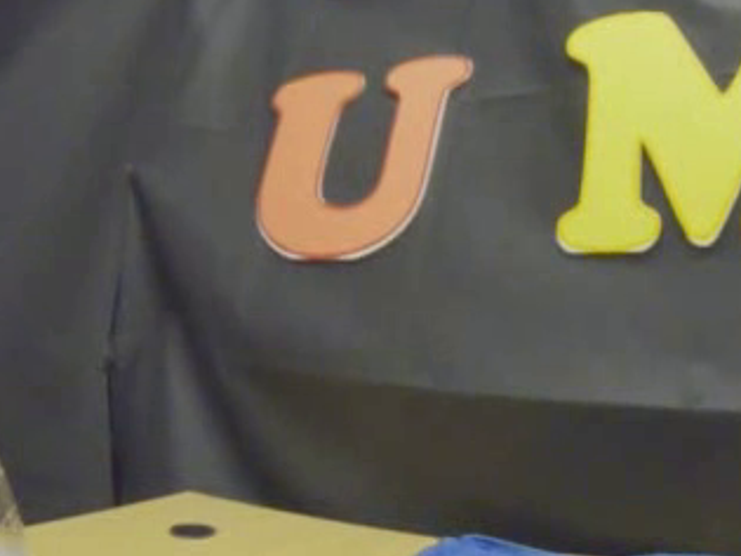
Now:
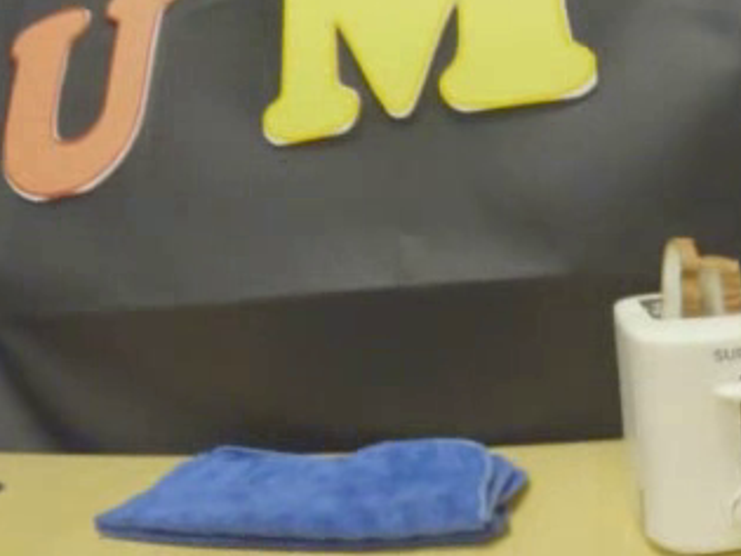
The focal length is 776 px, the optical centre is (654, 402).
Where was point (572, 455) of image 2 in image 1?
out of view
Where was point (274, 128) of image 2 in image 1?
[568, 235]
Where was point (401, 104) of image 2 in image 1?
[703, 233]
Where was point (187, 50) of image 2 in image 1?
[472, 138]
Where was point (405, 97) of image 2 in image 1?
[708, 227]
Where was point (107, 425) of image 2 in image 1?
[324, 482]
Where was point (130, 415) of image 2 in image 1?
[353, 477]
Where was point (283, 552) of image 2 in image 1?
out of view
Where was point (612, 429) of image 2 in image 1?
out of view
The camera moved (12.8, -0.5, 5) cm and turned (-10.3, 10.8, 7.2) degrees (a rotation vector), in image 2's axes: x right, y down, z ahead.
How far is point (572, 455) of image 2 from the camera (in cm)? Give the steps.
In image 1: out of view, so can't triangulate
Depth by eye ≈ 75.6 cm
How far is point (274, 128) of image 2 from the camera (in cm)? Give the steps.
In image 1: (568, 235)
Lens distortion: too large to triangulate
Depth by eye ≈ 73.4 cm
